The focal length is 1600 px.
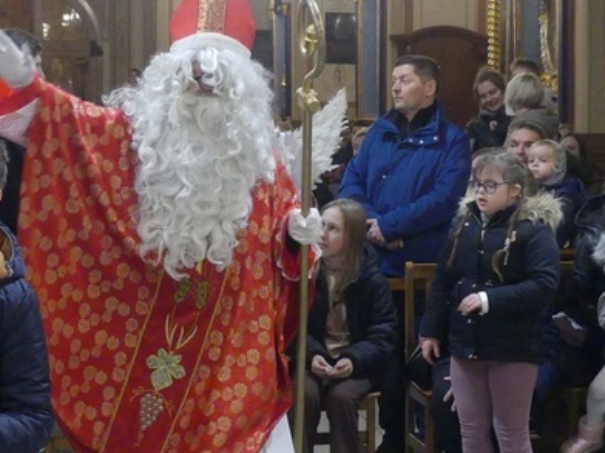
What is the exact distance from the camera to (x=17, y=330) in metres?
3.07

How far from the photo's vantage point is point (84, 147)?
4.78 metres

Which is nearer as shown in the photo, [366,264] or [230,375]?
[230,375]

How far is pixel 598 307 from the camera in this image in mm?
6375

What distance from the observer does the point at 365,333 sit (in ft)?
20.1

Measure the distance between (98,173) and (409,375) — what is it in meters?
2.23

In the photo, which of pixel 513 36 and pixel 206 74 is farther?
pixel 513 36

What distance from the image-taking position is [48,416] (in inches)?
122

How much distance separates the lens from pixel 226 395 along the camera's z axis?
15.6 ft

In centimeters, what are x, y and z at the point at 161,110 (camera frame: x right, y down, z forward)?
(-43, -35, 483)

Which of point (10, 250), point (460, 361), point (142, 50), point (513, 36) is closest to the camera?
point (10, 250)

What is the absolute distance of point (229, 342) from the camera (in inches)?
189

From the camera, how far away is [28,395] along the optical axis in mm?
3059

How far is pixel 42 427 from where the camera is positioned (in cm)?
305

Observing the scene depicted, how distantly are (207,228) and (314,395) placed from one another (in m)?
1.39

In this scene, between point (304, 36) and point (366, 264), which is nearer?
point (304, 36)

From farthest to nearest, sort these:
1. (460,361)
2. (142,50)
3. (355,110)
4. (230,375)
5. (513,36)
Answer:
(142,50) → (355,110) → (513,36) → (460,361) → (230,375)

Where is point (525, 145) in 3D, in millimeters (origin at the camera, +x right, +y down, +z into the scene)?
(1024, -372, 7406)

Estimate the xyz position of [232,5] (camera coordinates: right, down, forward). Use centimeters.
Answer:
(-22, -70, 511)

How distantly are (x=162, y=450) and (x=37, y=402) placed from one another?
1706 millimetres

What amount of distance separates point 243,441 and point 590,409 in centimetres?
205

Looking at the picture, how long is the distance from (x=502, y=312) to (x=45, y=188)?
5.97 ft

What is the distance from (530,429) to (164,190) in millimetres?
2456
